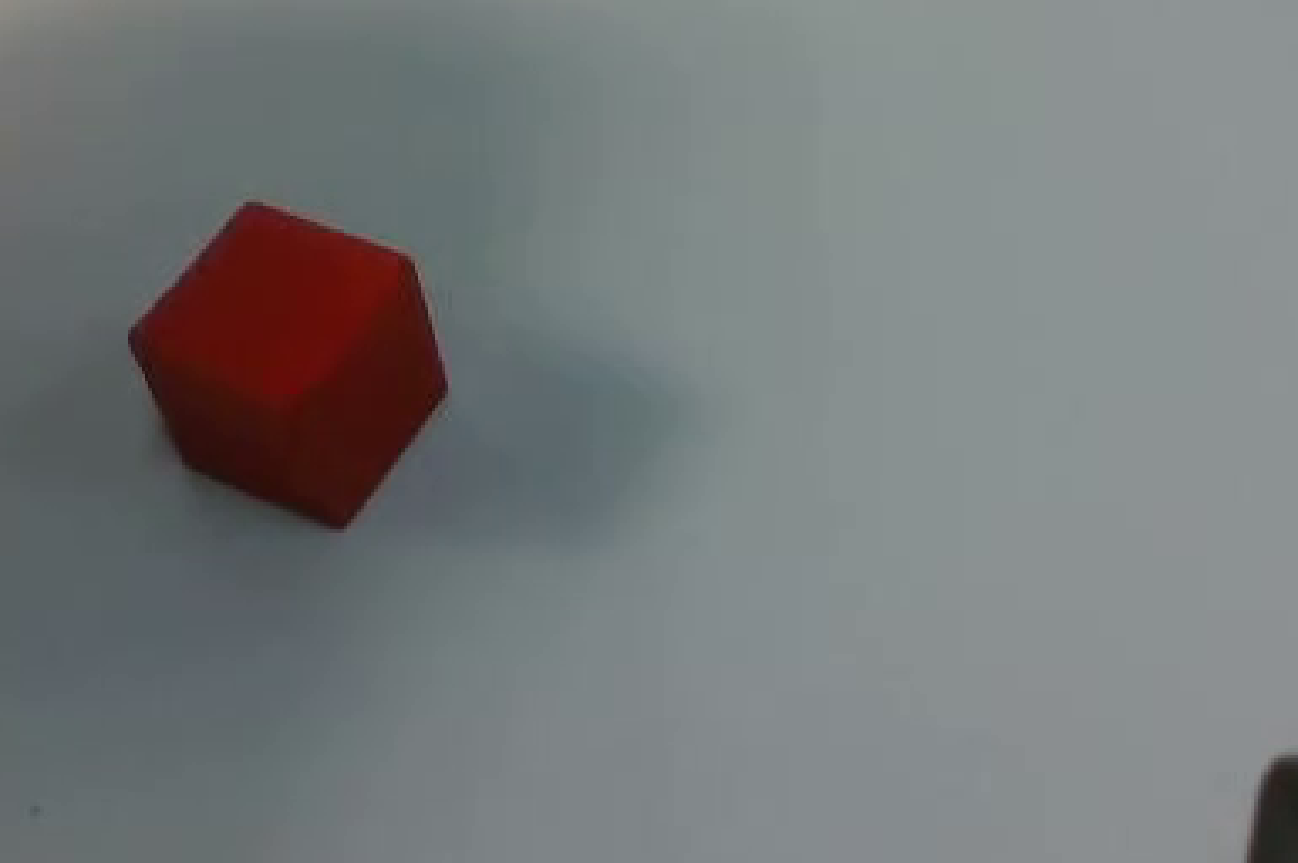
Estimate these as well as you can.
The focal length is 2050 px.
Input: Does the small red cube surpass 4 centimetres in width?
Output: yes
